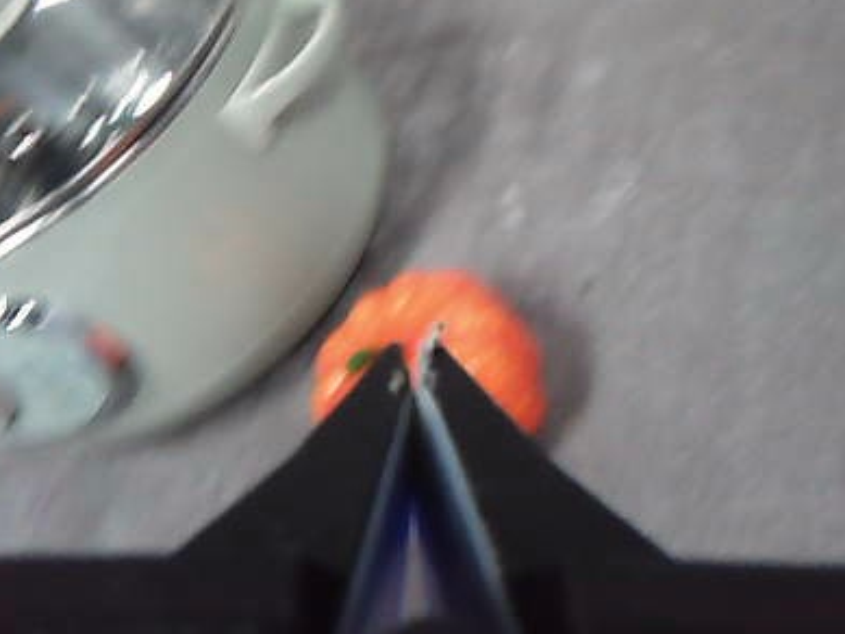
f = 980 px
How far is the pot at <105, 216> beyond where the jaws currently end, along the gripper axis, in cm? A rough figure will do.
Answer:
20
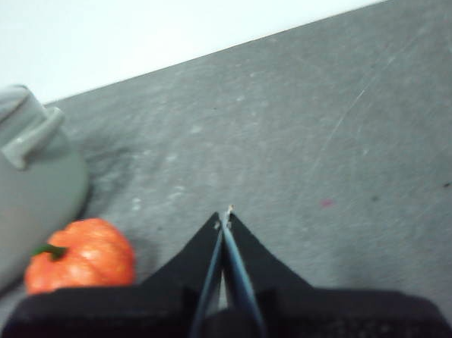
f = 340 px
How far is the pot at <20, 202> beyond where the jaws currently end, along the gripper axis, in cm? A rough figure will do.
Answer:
16
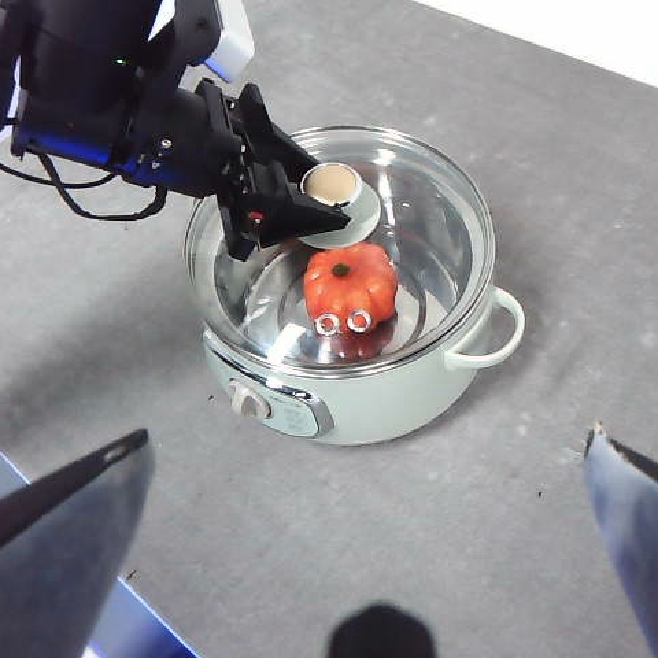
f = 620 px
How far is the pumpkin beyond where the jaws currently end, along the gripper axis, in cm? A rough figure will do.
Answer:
36
